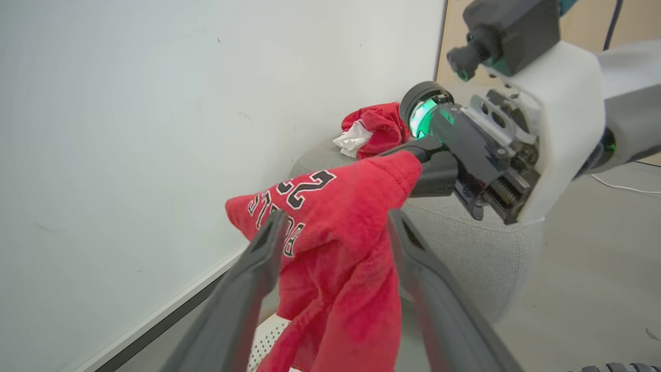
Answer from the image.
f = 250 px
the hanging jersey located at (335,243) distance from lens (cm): 13.2
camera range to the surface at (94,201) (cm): 43.5
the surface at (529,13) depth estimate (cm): 9.6
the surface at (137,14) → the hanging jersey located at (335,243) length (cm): 54.4
